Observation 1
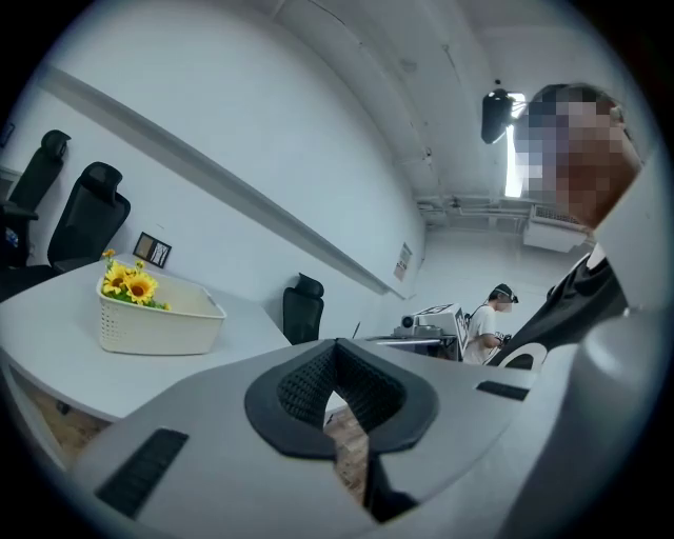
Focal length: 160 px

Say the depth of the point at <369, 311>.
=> The distance from the camera to the point at <369, 311> is 220 centimetres.
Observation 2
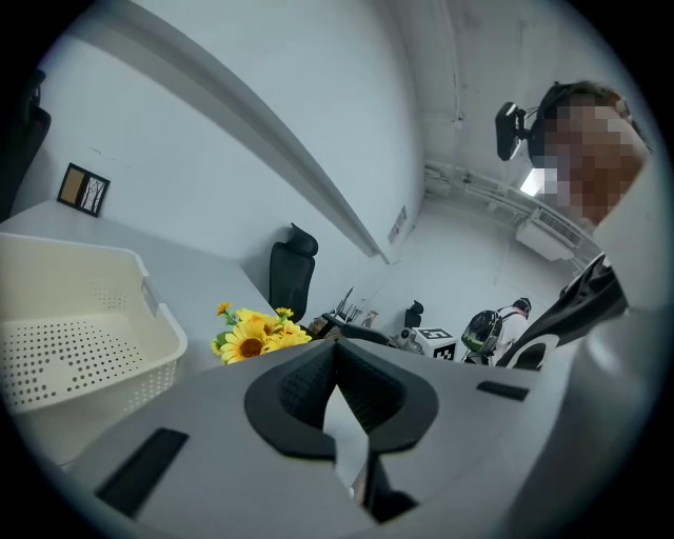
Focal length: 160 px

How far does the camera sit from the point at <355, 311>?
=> The point at <355, 311> appears at a camera distance of 226 centimetres.
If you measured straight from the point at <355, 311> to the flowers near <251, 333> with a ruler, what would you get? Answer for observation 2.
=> The point at <355, 311> and the flowers near <251, 333> sit about 217 centimetres from each other.
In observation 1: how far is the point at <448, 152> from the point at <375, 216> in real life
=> The point at <448, 152> lies at a distance from the point at <375, 216> of about 133 centimetres.
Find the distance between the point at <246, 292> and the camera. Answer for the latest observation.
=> The point at <246, 292> lies at roughly 61 centimetres from the camera.
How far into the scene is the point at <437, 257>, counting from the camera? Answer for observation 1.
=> The point at <437, 257> has a depth from the camera of 266 centimetres.
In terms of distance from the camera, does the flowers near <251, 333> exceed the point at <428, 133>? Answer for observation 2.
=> no
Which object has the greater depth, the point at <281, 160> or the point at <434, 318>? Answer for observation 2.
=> Between the point at <281, 160> and the point at <434, 318>, the one lying at greater depth is the point at <434, 318>.
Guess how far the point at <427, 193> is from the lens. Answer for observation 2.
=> From the lens, the point at <427, 193> is about 259 centimetres away.
